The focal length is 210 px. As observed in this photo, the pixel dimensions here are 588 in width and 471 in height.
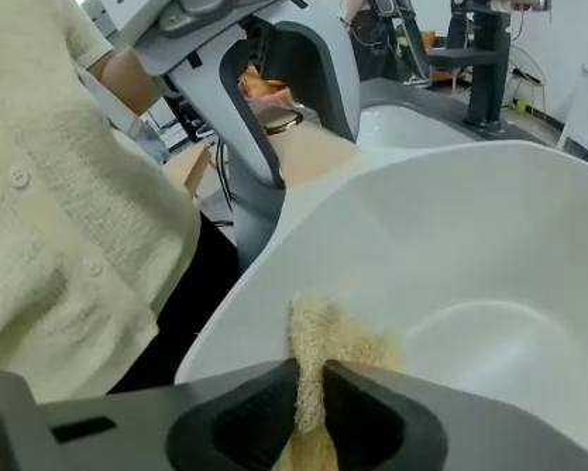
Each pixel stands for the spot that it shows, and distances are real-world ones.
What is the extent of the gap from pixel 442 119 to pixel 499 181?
0.998 ft

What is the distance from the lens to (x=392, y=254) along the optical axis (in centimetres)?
12.5

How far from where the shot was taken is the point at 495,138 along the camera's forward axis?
8.79 inches

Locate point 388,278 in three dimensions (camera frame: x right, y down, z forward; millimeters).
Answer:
(59, 27, 124)

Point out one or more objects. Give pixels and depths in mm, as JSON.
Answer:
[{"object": "yellow sponge", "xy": [319, 330], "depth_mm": 103}]

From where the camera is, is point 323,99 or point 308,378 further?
point 323,99

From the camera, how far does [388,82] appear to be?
49.4 cm

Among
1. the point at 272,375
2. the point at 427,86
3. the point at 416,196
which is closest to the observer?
the point at 272,375

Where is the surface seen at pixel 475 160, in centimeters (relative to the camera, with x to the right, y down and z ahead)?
(9.8, -4.4, 9.1)

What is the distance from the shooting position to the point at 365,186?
10.6 cm

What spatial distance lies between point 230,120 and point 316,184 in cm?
5.9

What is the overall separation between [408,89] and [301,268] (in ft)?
1.84

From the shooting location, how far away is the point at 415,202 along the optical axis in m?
0.11

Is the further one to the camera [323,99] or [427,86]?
[427,86]

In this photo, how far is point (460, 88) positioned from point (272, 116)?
3.47 metres

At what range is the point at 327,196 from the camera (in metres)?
0.12

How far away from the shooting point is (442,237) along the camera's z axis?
114 mm

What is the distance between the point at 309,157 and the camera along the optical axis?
125 millimetres
